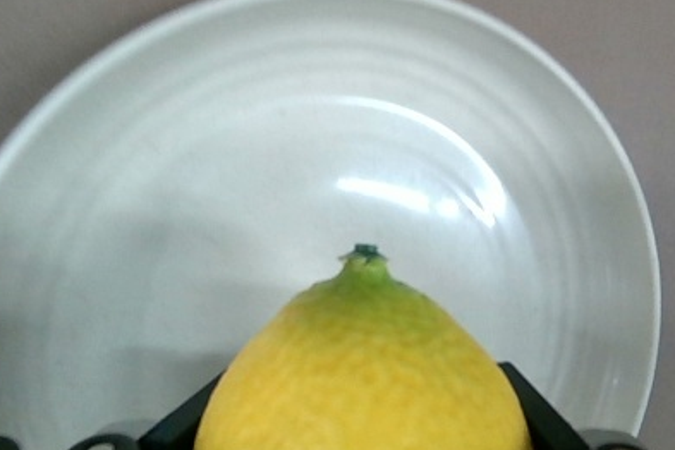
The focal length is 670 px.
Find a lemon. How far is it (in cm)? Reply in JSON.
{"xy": [363, 409], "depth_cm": 10.0}
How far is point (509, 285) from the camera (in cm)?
20.5
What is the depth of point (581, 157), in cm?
19.8
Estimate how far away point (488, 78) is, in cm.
18.9
